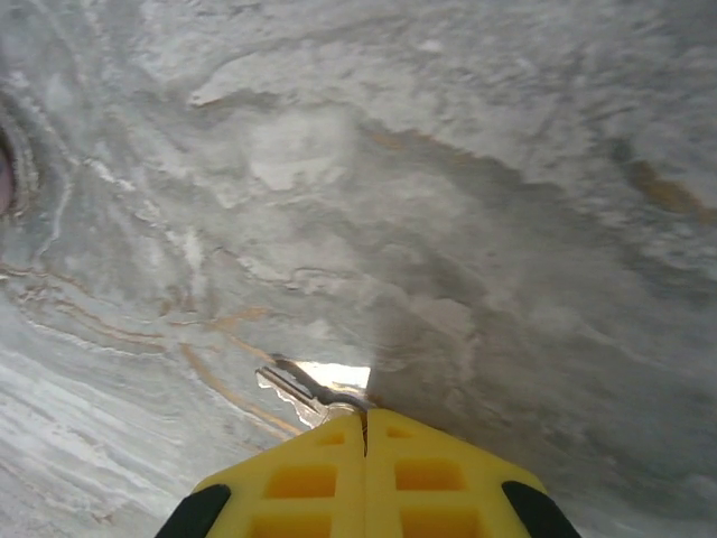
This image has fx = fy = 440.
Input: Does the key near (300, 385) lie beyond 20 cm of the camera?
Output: No
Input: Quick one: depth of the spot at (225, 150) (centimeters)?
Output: It's 9.2 cm away.
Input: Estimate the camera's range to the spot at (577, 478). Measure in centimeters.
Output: 8.1 cm, roughly.
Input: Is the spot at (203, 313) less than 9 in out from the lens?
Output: Yes
